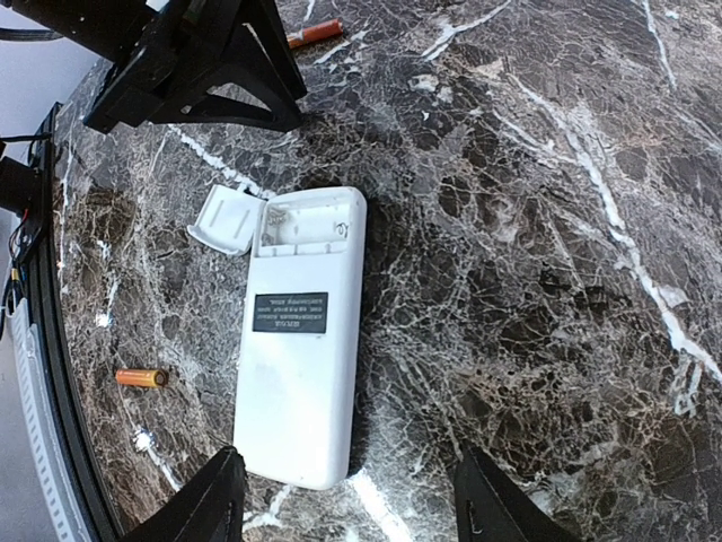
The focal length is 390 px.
point x=669, y=385 z-depth: 109 millimetres
point x=58, y=308-point x=254, y=443 closer to camera: Point x=254, y=443
lens-to-point x=62, y=523 distance: 224 millimetres
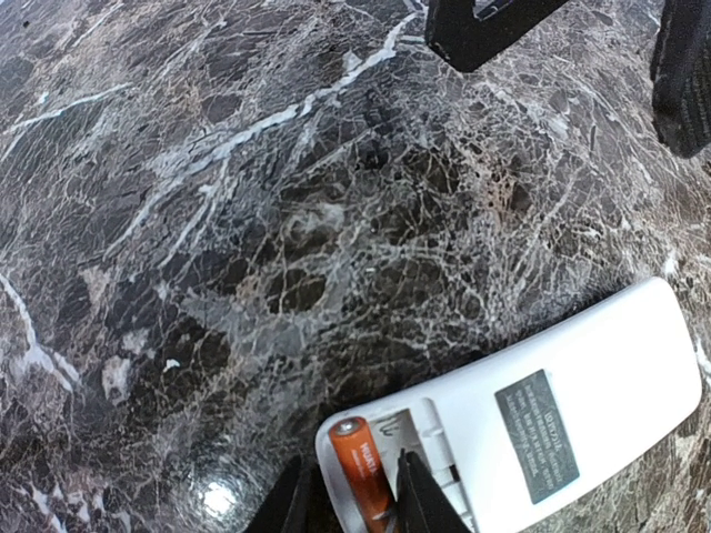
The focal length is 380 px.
point x=214, y=144 z-depth: 136 millimetres
point x=409, y=384-point x=456, y=56 closer to camera: Point x=456, y=56
lens-to-point x=474, y=313 distance: 119 millimetres
